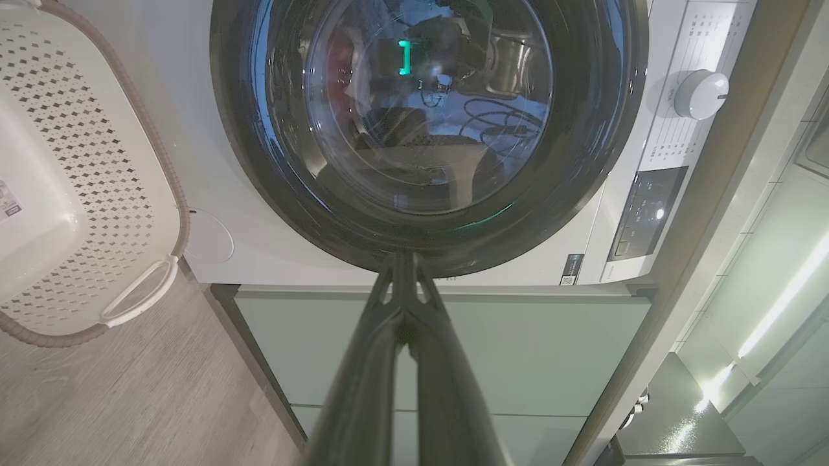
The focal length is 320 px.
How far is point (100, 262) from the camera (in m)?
0.39
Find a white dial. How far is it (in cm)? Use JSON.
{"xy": [701, 94], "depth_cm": 35.8}
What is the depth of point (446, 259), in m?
0.48
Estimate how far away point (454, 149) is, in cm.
43.8
